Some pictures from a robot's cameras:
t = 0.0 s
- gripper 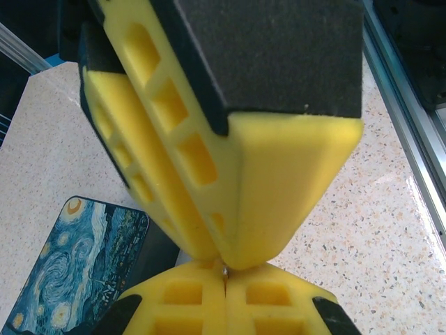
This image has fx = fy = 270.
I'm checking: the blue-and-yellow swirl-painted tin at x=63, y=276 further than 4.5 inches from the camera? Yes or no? Yes
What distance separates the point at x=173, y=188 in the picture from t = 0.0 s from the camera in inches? ~2.9 inches
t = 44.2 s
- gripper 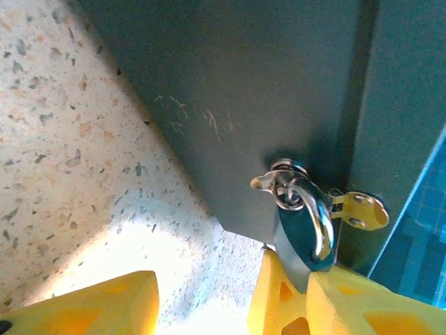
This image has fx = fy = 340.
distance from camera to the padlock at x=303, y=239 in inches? ~3.7 inches
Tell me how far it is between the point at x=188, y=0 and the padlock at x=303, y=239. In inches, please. ~2.6 inches
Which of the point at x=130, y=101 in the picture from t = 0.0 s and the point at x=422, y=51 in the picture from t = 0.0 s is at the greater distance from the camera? The point at x=422, y=51 in the picture from t = 0.0 s
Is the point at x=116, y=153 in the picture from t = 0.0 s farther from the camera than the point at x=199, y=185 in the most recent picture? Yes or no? No
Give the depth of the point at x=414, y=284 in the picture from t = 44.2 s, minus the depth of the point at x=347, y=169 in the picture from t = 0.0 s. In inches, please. 12.9 inches
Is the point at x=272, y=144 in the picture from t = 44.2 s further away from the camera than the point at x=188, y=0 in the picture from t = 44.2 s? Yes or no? Yes
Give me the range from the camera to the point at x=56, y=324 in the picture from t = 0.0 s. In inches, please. ~9.9 inches
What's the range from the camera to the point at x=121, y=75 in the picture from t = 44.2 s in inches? ~3.8 inches
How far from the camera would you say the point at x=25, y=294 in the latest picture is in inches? ~3.4 inches
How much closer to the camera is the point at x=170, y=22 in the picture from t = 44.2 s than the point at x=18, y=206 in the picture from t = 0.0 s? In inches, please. 15.8 inches
